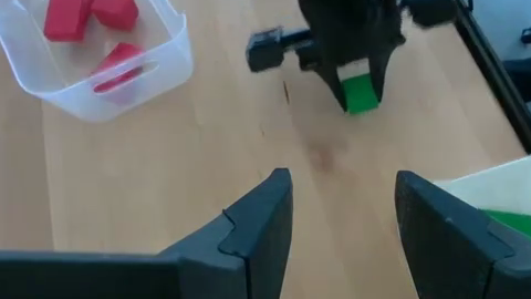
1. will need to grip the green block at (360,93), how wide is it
29 millimeters
